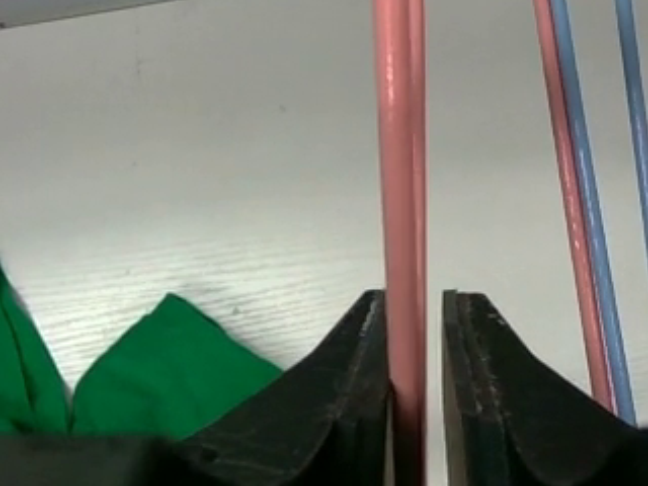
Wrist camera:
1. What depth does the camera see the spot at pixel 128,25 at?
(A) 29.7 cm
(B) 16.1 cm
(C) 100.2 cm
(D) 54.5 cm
(D) 54.5 cm
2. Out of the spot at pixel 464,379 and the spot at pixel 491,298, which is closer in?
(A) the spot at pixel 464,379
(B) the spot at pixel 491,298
(A) the spot at pixel 464,379
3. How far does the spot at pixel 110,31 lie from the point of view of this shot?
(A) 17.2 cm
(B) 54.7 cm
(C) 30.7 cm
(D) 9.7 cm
(B) 54.7 cm
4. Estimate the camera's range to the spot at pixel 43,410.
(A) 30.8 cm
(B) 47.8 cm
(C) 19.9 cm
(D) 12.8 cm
(B) 47.8 cm
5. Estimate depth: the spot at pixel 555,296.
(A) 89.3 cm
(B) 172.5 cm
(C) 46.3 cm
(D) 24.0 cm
(C) 46.3 cm
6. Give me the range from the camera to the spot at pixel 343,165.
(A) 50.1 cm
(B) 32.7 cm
(A) 50.1 cm
